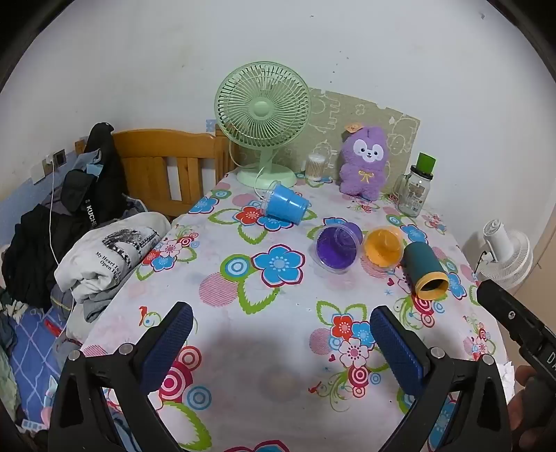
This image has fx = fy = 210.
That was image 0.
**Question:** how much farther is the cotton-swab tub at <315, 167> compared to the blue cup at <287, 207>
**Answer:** 211 mm.

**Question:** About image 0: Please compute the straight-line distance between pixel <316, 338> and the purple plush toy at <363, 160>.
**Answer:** 489 mm.

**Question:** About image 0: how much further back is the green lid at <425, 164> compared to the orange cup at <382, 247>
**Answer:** 77 mm.

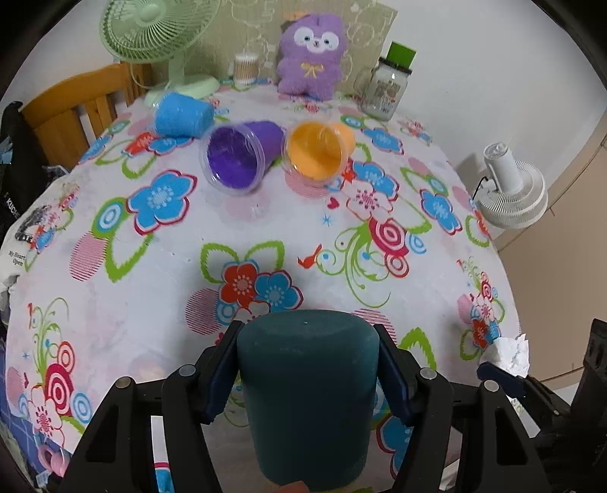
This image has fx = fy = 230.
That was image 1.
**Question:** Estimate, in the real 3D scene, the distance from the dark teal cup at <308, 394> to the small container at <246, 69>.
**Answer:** 588 mm.

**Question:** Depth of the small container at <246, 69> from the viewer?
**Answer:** 375 mm.

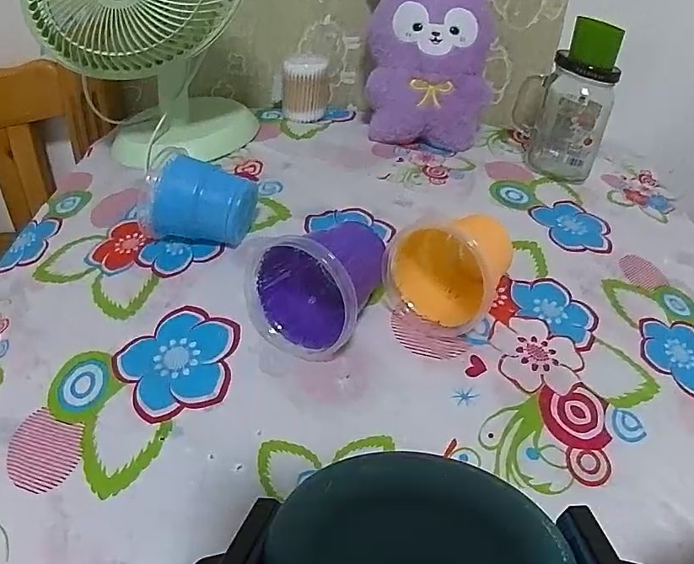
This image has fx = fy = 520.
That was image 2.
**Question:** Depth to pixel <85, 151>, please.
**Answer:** 651 mm.

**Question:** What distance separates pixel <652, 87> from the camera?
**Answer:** 594 mm.

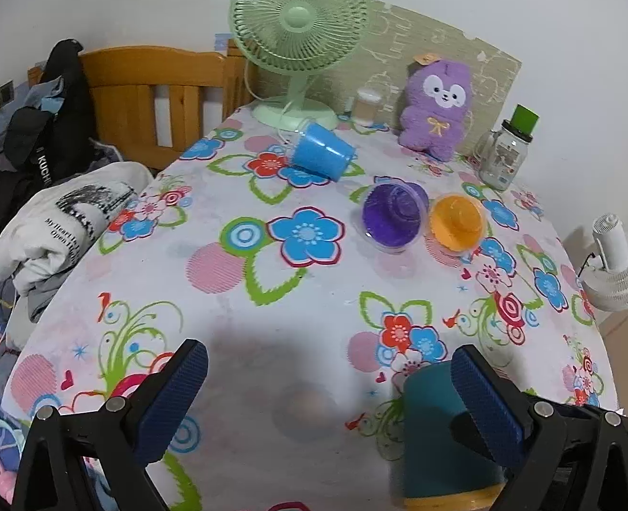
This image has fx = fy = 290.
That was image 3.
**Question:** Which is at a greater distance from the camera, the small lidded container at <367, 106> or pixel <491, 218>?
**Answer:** The small lidded container at <367, 106>.

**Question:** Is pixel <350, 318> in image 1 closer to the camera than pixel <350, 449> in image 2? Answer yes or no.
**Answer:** Yes.

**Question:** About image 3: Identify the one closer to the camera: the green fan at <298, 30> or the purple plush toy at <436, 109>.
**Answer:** The green fan.

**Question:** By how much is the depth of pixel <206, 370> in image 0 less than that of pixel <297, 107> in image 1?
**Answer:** 176 mm.

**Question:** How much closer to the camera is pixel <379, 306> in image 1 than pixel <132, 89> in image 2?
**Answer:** 432 mm.

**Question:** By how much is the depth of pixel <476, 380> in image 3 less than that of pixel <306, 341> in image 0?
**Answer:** 158 mm.

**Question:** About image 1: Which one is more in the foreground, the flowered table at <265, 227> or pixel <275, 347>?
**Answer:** Pixel <275, 347>.

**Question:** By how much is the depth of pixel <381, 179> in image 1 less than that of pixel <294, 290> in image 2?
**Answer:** 54 mm.

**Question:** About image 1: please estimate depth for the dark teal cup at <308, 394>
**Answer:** 77 mm.

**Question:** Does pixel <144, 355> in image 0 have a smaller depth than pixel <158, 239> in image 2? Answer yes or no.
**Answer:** Yes.

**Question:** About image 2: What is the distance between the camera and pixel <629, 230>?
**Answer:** 479 mm.

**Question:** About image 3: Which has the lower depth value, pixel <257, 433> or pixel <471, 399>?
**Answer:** Pixel <471, 399>.

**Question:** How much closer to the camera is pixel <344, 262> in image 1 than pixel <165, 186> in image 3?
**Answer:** 117 mm.

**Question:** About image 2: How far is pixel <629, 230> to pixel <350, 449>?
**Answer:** 382 mm.

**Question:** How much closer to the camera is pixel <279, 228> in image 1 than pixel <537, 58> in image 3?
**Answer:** 177 mm.

